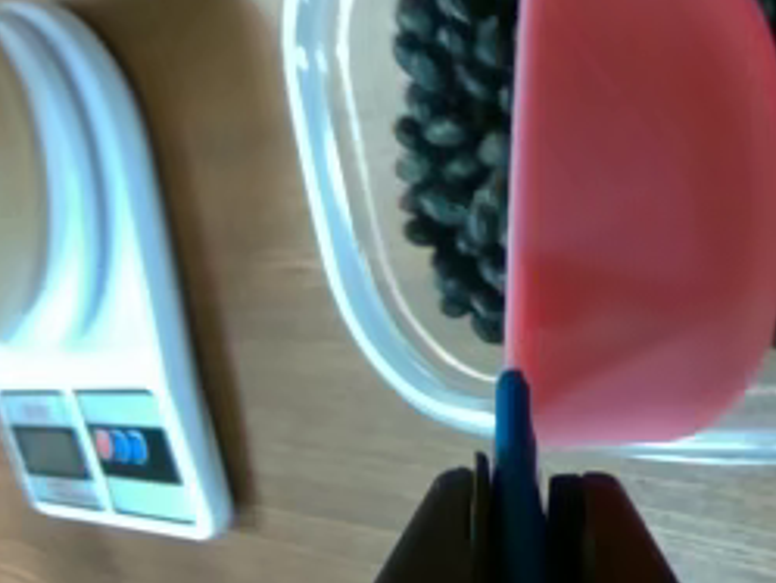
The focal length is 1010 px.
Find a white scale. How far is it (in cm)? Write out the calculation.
Pixel: (91, 375)
Opposite edges: (7, 4), (127, 527)
Size in the image = √((127 − 7)² + (527 − 4)²) = 537 px
Real size ≈ 21.6 cm
Depth = focal length × real size / size in the image = 1010 × 21.6 / 537 = 40.6 cm
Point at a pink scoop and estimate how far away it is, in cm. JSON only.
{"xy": [665, 356], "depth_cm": 11.5}
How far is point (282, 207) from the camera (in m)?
0.347
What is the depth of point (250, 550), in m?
0.387
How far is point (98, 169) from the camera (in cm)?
36.9
